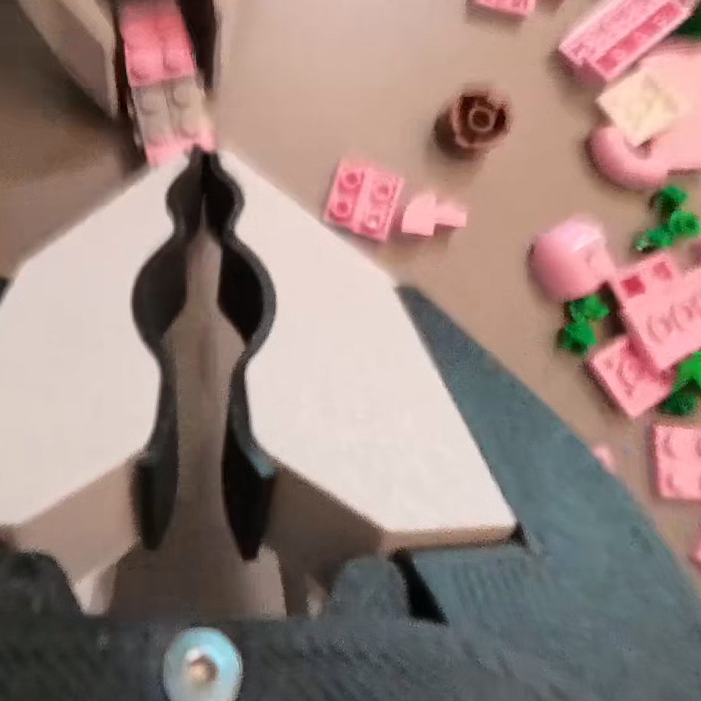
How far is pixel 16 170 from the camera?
0.496 feet

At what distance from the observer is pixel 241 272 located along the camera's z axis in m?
0.102

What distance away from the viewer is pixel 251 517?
8.2 cm

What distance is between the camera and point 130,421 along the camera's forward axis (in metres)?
0.073

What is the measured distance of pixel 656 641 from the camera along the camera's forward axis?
0.069m
